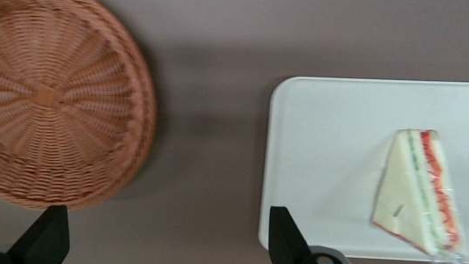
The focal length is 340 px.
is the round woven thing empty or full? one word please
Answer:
empty
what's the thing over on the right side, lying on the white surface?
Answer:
it's a triangular sandwich wedge with red and green filling.
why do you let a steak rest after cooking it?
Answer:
so it keeps its juices
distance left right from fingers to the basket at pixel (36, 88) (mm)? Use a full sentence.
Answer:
The horizontal offset in the image from the tool tip to the basket at pixel (36, 88) is 192 millimeters left.
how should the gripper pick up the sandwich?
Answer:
gently, without squashing it
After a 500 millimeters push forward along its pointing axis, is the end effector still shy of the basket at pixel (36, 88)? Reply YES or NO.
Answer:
NO
